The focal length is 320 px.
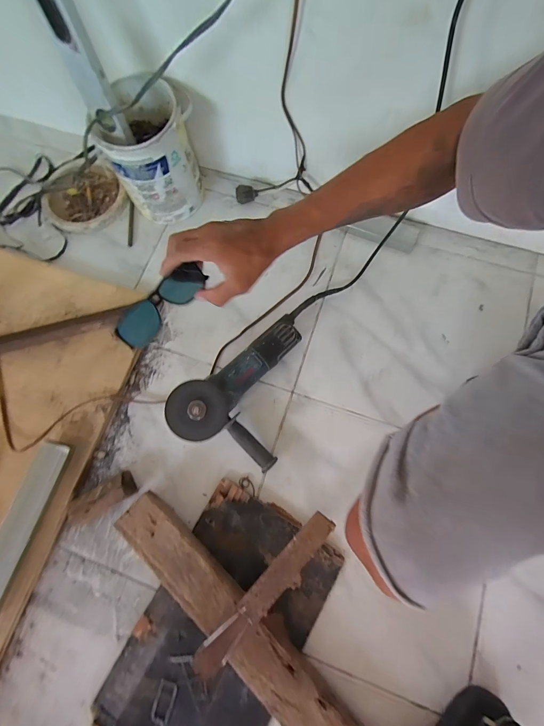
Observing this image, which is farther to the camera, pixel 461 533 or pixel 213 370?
pixel 213 370

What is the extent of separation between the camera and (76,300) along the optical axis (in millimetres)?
687

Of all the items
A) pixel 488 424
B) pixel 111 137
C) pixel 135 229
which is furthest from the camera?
pixel 135 229

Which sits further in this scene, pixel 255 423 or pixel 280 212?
pixel 255 423

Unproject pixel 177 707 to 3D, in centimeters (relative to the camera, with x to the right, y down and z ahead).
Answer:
(-14.4, 52.6, 49.3)

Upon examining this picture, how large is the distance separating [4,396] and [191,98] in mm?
687

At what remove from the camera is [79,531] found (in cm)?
58.4

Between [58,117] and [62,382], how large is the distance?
0.700 metres

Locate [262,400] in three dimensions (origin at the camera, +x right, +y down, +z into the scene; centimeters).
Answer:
(-1.9, 7.4, 63.5)

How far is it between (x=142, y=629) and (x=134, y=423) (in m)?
0.340

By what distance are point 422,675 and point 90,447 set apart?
67.4cm

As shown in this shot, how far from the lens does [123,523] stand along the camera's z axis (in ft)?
1.718

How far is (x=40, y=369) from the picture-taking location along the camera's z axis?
25.53 inches

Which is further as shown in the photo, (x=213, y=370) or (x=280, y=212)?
(x=213, y=370)

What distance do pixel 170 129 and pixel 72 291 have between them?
0.380 meters

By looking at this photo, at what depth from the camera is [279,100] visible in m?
0.568

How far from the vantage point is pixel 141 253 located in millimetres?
741

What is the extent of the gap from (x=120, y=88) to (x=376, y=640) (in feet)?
3.551

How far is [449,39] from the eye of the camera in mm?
417

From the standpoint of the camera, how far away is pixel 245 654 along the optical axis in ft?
1.586

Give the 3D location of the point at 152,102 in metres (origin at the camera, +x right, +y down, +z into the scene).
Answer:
(-0.239, -0.518, 0.642)

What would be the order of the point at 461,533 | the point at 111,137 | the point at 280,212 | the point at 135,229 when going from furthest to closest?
the point at 135,229
the point at 111,137
the point at 280,212
the point at 461,533

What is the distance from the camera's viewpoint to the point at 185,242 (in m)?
0.367
